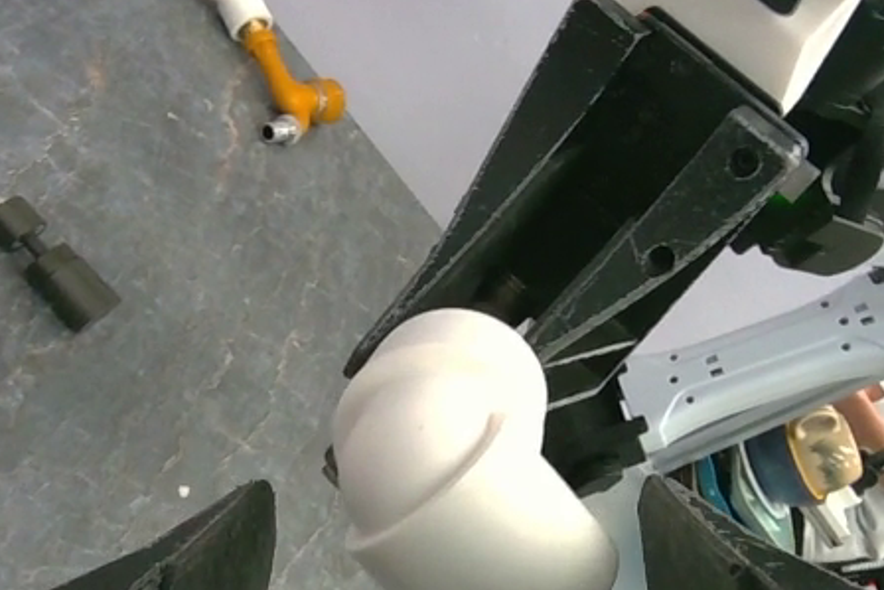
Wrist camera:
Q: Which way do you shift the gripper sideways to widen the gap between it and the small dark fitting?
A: Right
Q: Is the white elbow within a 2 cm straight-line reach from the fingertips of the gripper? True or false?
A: False
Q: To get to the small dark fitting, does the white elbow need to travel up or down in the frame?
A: Up
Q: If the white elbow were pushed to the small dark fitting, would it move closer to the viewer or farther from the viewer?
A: Farther
